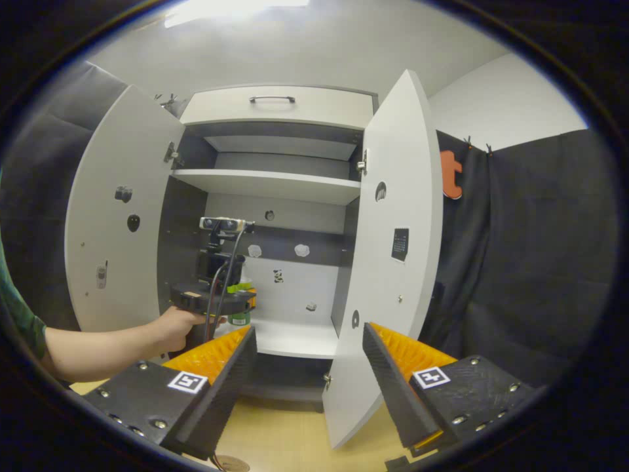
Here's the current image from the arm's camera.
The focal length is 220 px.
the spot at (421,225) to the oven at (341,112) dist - Not in view.
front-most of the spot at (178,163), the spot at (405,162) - The spot at (405,162).
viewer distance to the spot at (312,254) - 71.7 cm.
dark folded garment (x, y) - Not in this picture.
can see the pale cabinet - Y.
